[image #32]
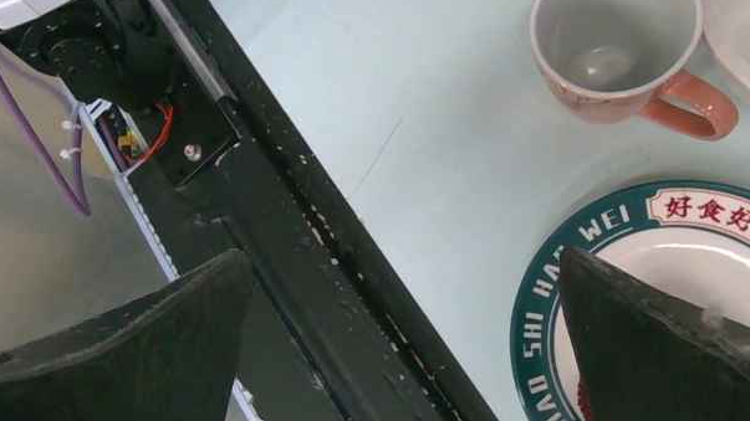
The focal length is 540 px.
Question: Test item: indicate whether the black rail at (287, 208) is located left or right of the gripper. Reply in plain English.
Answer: The black rail at (287, 208)? left.

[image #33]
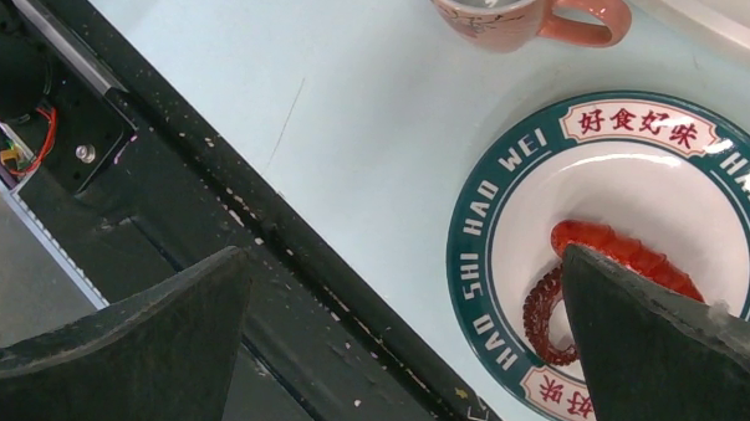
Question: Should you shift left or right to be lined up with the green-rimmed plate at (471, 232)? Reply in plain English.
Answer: Right, no doubt.

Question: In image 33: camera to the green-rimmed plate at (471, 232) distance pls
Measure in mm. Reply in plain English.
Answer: Close to 332 mm.

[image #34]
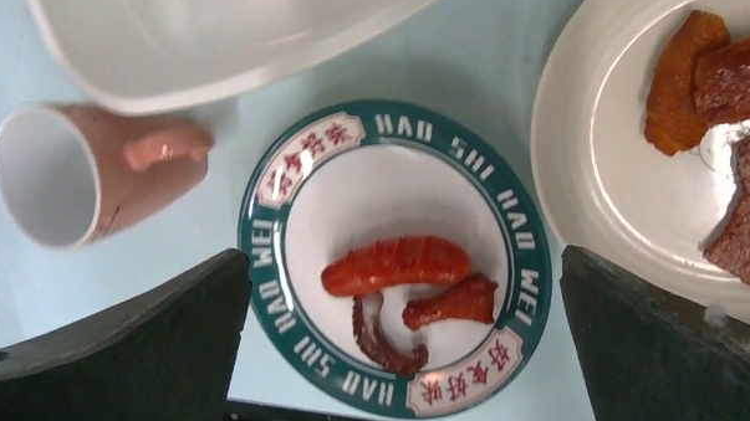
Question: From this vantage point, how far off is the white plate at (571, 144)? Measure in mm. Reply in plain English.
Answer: Its depth is about 277 mm.

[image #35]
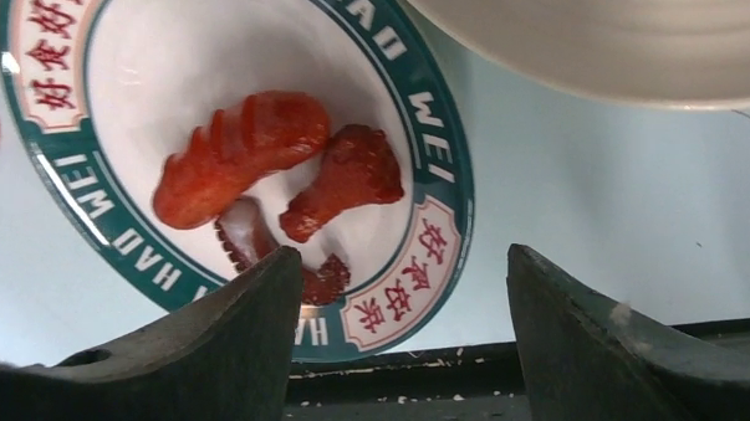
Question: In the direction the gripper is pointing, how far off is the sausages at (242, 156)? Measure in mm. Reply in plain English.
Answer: 45 mm along the approach axis.

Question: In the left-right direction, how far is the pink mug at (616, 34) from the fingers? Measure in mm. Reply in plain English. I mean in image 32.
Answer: 132 mm to the right or so.

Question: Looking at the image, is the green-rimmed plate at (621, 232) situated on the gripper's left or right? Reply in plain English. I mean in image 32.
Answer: My answer: right.

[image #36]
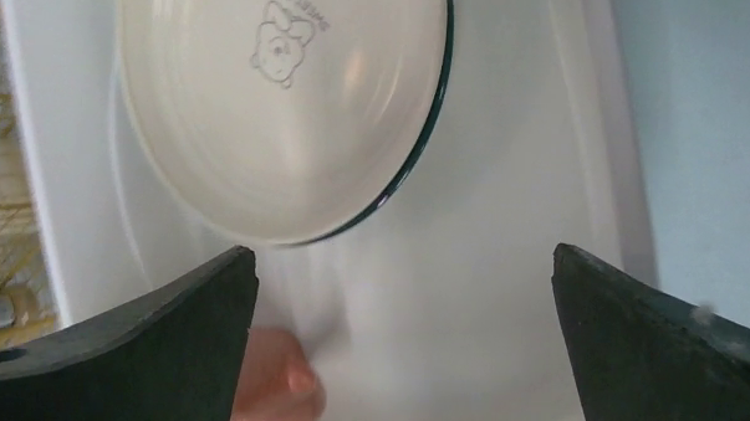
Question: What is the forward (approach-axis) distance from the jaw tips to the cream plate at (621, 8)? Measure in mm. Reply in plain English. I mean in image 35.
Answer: Roughly 47 mm ahead of the tips.

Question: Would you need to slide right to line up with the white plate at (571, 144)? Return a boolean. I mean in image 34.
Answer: True

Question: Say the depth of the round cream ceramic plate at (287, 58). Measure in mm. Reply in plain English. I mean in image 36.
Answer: Estimated at 274 mm.

